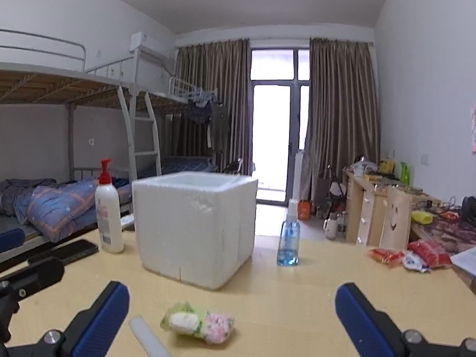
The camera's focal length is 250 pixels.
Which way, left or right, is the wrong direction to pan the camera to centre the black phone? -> right
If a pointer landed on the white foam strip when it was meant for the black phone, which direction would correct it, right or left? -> left
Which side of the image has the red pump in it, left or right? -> left
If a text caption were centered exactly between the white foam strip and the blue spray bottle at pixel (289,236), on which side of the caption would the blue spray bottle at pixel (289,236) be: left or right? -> right
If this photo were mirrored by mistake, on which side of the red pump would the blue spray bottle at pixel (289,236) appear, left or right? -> left
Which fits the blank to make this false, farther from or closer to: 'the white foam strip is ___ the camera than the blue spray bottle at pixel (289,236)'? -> farther from
